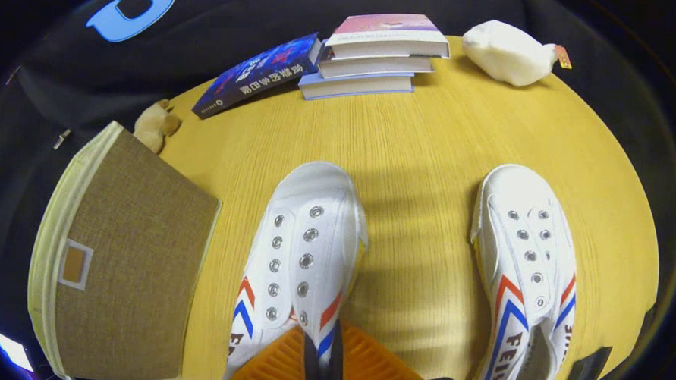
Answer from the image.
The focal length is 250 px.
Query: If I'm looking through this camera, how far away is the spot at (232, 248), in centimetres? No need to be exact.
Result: ~24 centimetres
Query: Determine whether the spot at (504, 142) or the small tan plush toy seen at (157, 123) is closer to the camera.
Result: The spot at (504, 142)
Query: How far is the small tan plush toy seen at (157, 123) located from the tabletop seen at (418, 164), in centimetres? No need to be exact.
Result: ~56 centimetres
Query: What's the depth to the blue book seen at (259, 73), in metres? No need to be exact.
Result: ~0.36 metres
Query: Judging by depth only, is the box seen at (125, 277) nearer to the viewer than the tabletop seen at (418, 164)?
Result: Yes
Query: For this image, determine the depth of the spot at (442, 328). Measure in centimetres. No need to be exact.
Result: ~15 centimetres
